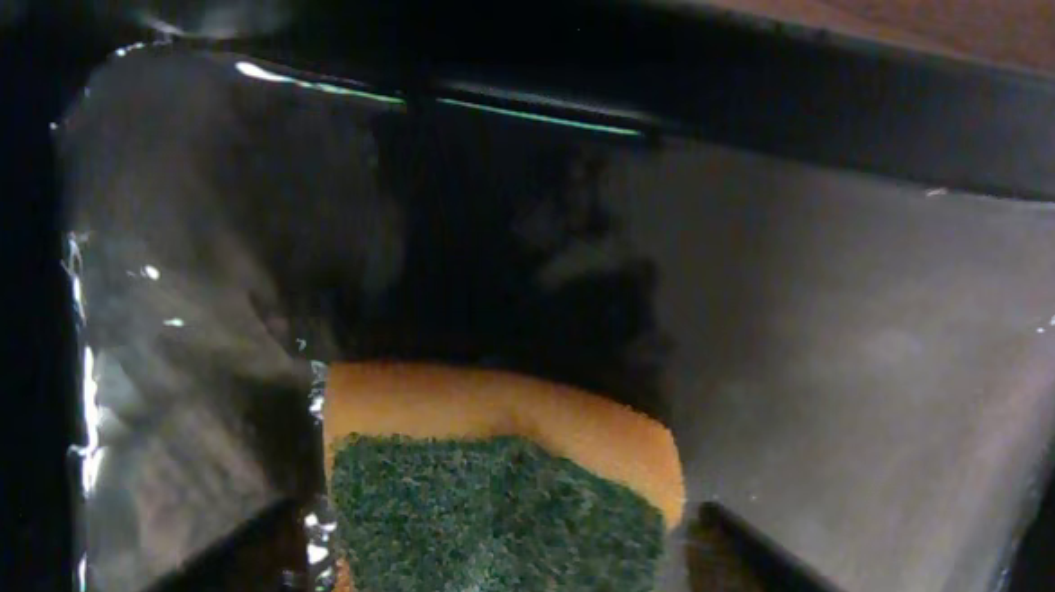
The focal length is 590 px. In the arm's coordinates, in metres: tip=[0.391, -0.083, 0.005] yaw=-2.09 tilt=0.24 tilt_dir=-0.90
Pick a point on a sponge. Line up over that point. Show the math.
Sponge: pixel (506, 486)
Where the gripper would land: (492, 531)
Gap right in the picture ≈ 0.001 m
Gap up in the picture ≈ 0.014 m
Picture right, in the arm's axes = (cos(yaw), sin(yaw)) = (cos(-2.09), sin(-2.09)) = (-0.496, -0.868)
Picture up, in the arm's axes = (-sin(yaw), cos(yaw)) = (0.868, -0.496)
Move = gap right * picture right + gap up * picture up = 0.001 * (-0.496, -0.868) + 0.014 * (0.868, -0.496) = (0.012, -0.008) m
Goal = tip + move = (0.391, -0.083) + (0.012, -0.008) = (0.403, -0.091) m
Distance to move = sqrt(0.012^2 + (-0.008)^2) = 0.014 m
Lined up already (within 0.02 m)? 0.014 < 0.02, so yes
